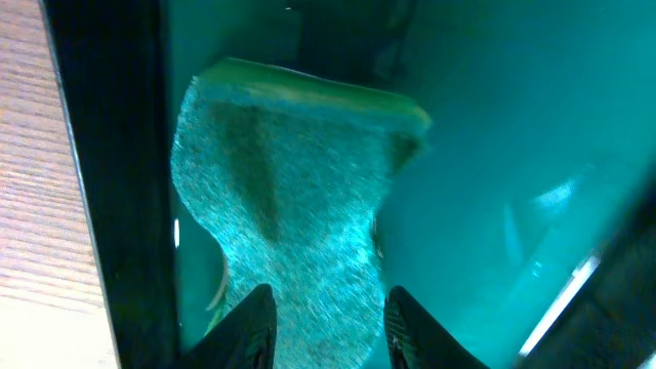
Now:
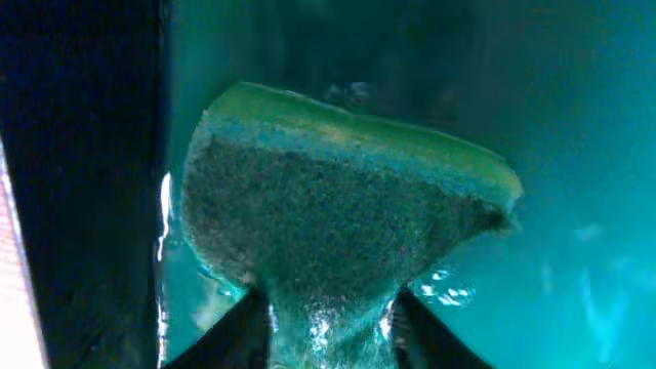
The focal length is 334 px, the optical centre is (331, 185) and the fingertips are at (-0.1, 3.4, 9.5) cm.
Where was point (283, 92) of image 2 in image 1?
[258, 64]
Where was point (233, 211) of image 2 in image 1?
[213, 157]
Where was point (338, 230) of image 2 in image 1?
[294, 164]
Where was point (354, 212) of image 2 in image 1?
[303, 150]
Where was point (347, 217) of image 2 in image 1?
[299, 154]
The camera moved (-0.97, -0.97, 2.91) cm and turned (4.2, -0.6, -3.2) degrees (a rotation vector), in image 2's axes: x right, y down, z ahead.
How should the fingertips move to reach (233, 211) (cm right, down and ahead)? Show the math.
Match in image 1: (213, 157)
Lens distortion: small
With the camera's turn undone = (213, 157) rotated by (-4.2, 0.6, 3.2) degrees = (218, 175)
Parallax in y = 175 − 211 = -36 px
Pixels from centre = 175 − 185 = -10 px
Depth = (focal length × move down − pixels from centre × move ahead) / parallax = (334 × (-0.97) − (-10) × 2.91) / (-36) = (-323.98 − (-29.1)) / (-36) = -294.88 / (-36) = 8.2 cm
Right of the camera = (x − centre x) × depth / focal length = (233 − 331) × 8.2 / 334 = -2.4 cm
Down from the camera = (y − centre y) × depth / focal length = (211 − 185) × 8.2 / 334 = 0.6 cm
Offset = (right, down, depth) − fingertips = (-2.4, 0.6, 8.2) − (-0.1, 3.4, 9.5) = (-2.3, -2.8, -1.3) cm
Between the fingers? no
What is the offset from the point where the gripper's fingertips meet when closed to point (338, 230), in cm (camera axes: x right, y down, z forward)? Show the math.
Match in image 1: (294, 164)
Lens distortion: small
With the camera's turn undone = (294, 164) rotated by (-4.2, 0.6, 3.2) degrees = (298, 187)
Parallax in y = 187 − 230 = -43 px
Pixels from centre = 187 − 185 = 2 px
Depth = (focal length × move down − pixels from centre × move ahead) / parallax = (334 × (-0.97) − 2 × 2.91) / (-43) = (-323.98 − 5.82) / (-43) = -329.8 / (-43) = 7.7 cm
Right of the camera = (x − centre x) × depth / focal length = (338 − 331) × 7.7 / 334 = 0.2 cm
Down from the camera = (y − centre y) × depth / focal length = (230 − 185) × 7.7 / 334 = 1.0 cm
Offset = (right, down, depth) − fingertips = (0.2, 1.0, 7.7) − (-0.1, 3.4, 9.5) = (0.3, -2.4, -1.8) cm
Between the fingers? no
